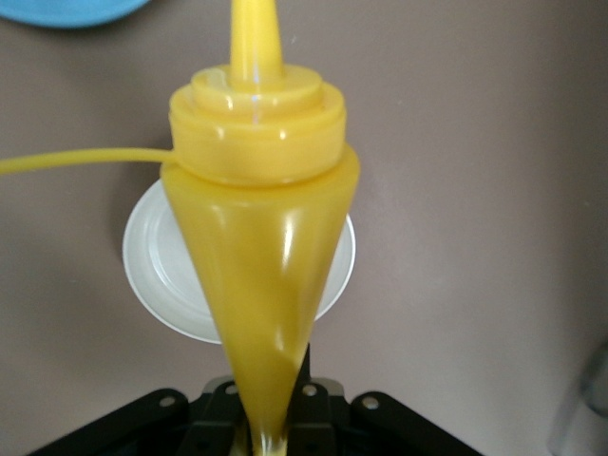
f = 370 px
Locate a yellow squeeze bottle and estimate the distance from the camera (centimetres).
(x=261, y=238), 14.8 cm
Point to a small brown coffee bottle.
I can't tell, because I don't see any small brown coffee bottle.
